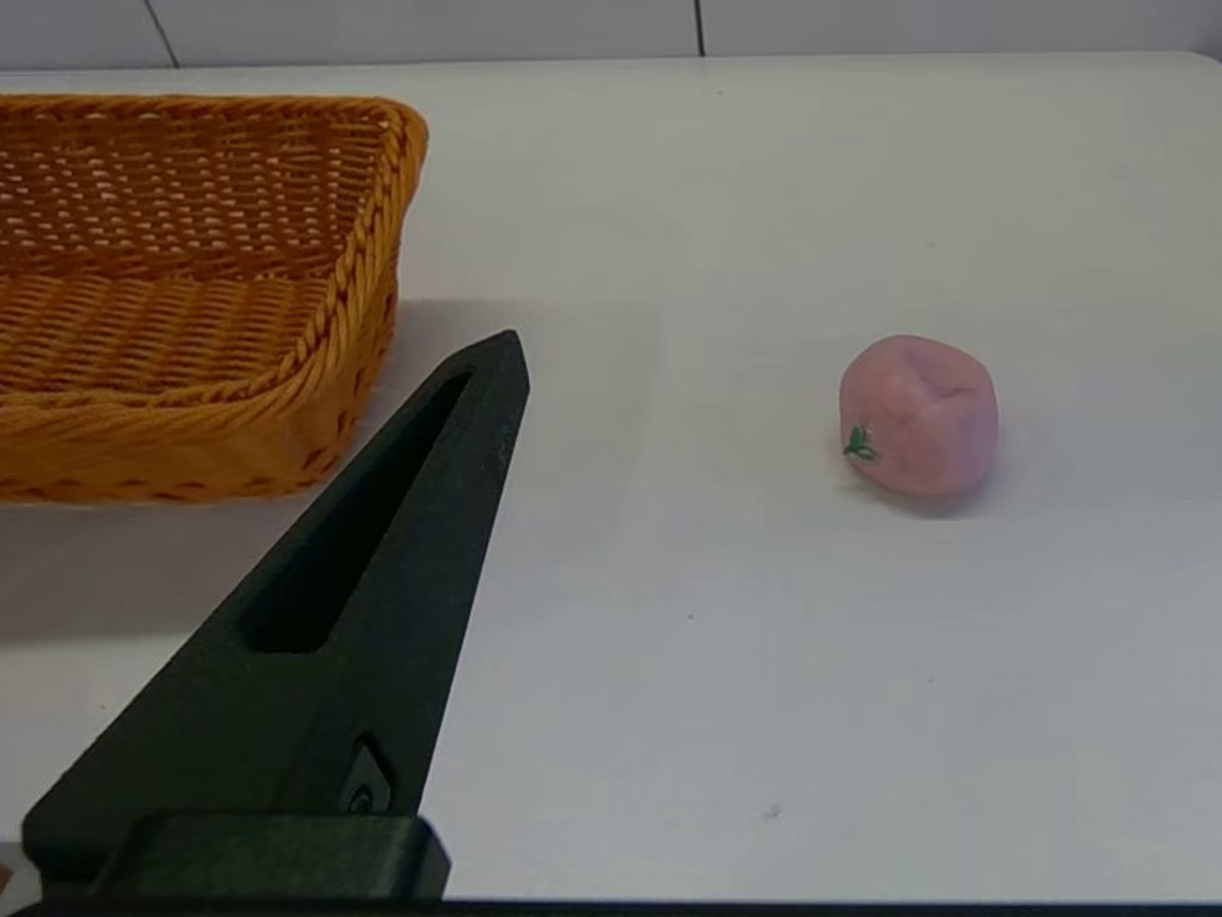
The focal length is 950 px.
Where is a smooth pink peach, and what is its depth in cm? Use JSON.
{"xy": [918, 417], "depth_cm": 35.3}
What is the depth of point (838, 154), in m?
0.560
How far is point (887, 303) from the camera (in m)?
0.460
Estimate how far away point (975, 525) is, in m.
0.367
